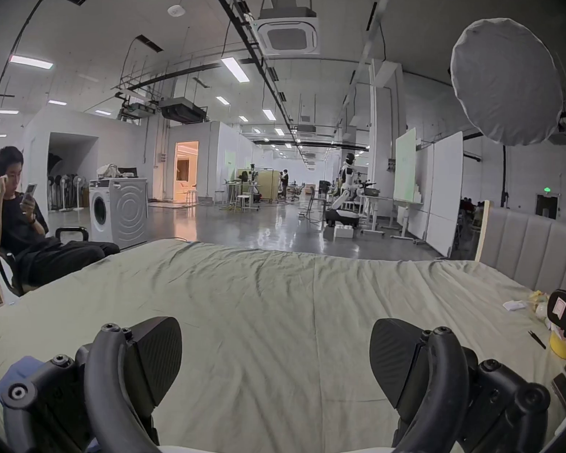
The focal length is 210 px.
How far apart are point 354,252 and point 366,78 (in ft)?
19.93

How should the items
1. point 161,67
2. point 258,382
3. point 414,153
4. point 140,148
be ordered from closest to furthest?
point 258,382, point 414,153, point 161,67, point 140,148

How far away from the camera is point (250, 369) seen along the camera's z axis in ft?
1.05

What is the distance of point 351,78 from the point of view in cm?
556.6

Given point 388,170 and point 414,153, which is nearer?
point 414,153

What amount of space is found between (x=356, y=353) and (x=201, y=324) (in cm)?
35.9

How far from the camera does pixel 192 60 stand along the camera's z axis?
444.5cm

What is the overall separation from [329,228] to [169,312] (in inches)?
152.19

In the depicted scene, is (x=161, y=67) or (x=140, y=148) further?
(x=140, y=148)

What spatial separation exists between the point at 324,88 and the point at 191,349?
26.522 ft

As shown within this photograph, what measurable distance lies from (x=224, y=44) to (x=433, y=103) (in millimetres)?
7191

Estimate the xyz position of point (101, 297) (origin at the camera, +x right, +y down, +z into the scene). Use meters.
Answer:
(-0.532, 0.212, 0.432)

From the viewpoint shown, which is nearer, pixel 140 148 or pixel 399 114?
pixel 399 114

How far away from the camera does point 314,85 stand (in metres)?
6.22

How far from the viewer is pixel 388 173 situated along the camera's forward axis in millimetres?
5303

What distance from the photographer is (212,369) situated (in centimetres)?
30.7

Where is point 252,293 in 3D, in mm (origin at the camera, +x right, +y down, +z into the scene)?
(-93, 206, 613)

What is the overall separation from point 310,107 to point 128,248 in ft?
25.65

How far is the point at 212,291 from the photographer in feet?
1.95

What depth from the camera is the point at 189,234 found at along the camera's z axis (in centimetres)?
329.7

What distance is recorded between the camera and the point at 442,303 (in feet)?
1.75

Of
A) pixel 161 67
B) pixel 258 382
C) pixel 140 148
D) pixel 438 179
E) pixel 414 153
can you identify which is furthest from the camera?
pixel 140 148

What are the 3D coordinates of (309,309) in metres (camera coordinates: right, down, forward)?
(0.075, 0.231, 0.544)
